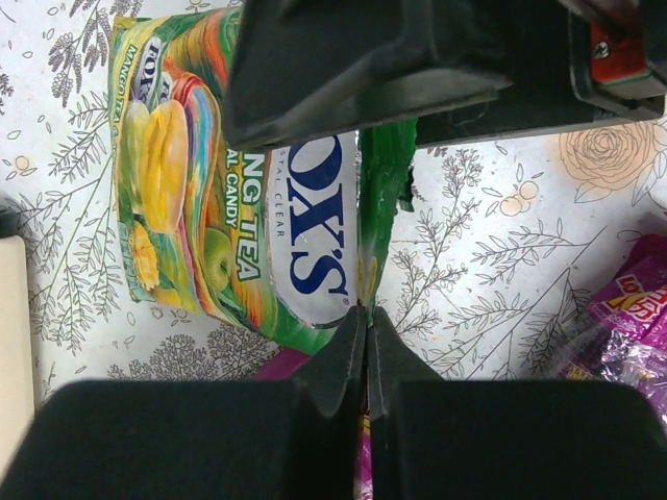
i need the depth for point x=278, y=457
3.1 cm.
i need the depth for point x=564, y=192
19.1 cm.
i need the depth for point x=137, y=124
18.7 cm.
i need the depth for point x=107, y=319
25.1 cm.
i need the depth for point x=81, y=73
22.7 cm.
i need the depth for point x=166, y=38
17.5 cm.
